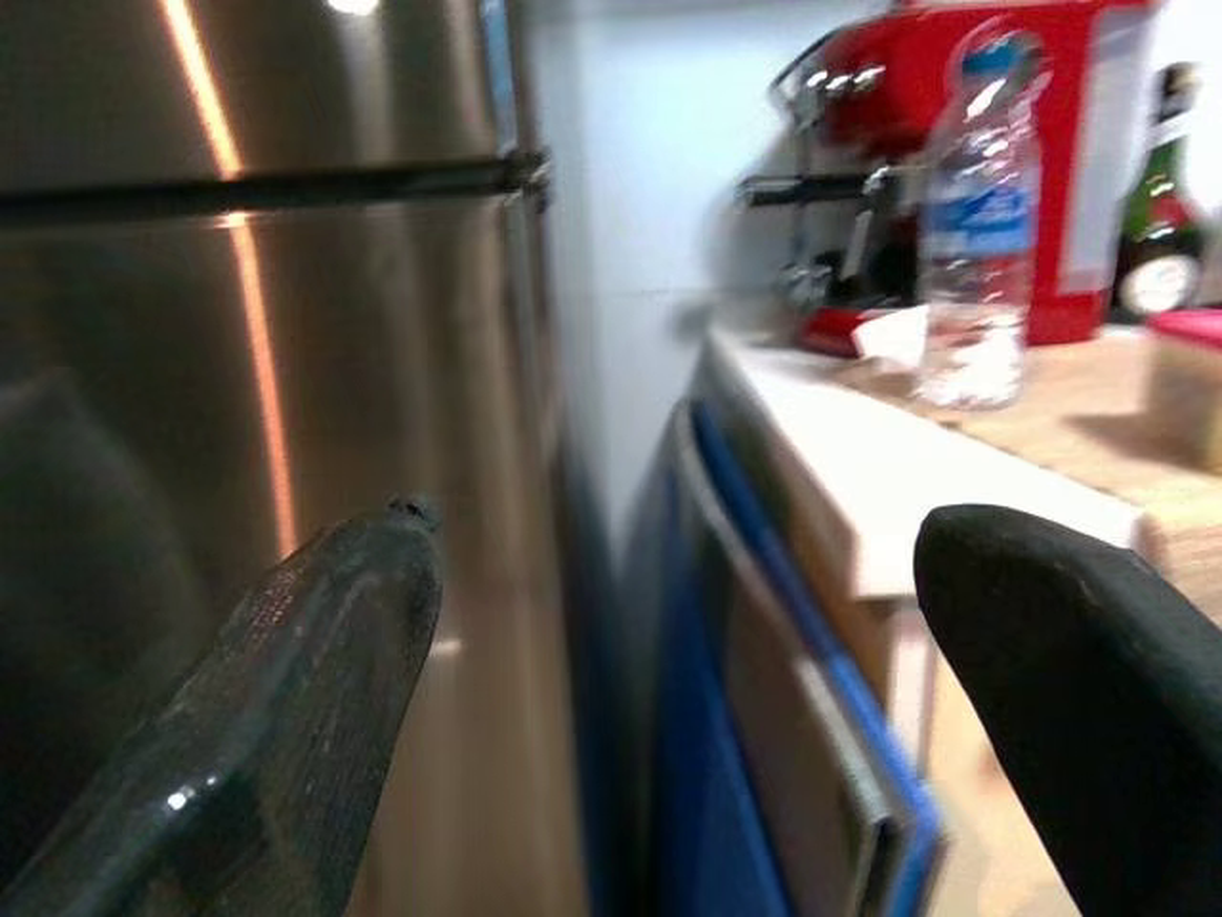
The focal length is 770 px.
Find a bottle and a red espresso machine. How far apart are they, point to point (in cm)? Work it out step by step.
Bottle: at (982, 195), depth ≈ 45.4 cm
Red espresso machine: at (867, 90), depth ≈ 62.6 cm
Difference across the image ≈ 14.6 cm
Depth difference = 62.6 - 45.4 = 17.2 cm
Distance = sqrt(difference across the image^2 + depth difference^2) = sqrt(14.6^2 + 17.2^2) = 22.6 cm
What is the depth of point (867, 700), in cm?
35.1
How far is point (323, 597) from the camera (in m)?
0.070
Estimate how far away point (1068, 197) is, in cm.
62.6
